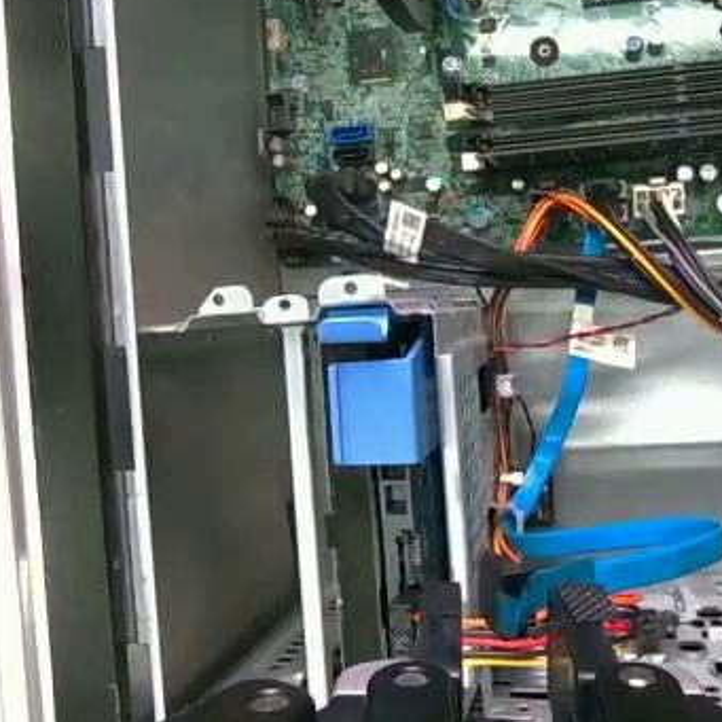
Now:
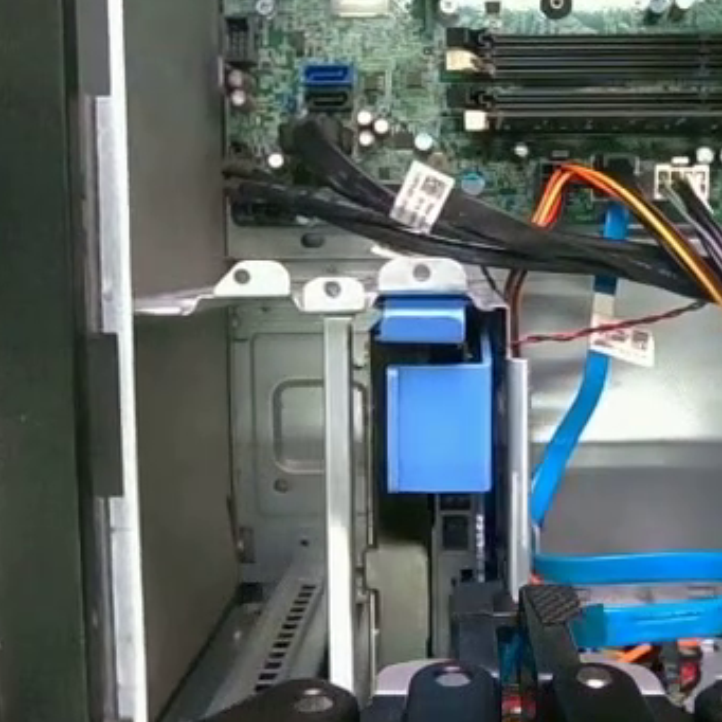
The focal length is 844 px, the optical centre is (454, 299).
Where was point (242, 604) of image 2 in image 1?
hidden
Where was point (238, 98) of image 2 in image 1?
[278, 161]
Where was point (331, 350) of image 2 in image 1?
[291, 353]
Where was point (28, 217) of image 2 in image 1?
[58, 263]
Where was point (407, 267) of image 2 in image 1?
[339, 284]
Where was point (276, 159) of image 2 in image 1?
[311, 209]
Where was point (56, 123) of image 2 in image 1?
[73, 195]
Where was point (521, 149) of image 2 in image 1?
[517, 183]
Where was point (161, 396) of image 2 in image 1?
[206, 408]
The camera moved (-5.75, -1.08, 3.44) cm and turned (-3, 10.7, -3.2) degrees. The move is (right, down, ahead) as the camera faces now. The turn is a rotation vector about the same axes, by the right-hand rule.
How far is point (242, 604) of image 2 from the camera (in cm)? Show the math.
In image 1: hidden, so can't triangulate
Estimated depth ~ 31.5 cm
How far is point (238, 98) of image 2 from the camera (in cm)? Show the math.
In image 1: (278, 161)
Lens distortion: small
Without the rotation = (278, 161) rotated by (3, -10.7, 3.2) degrees = (112, 91)
Shift in x = 112 - 238 = -126 px
Pixels from centre = 112 - 454 = -342 px
Depth = (focal length * move right - pixels from centre * move ahead) / shift = (844 * (-5.75) - (-342) * 3.44) / (-126) = (-4853 - (-1176.48)) / (-126) = -3676.52 / (-126) = 29.2 cm
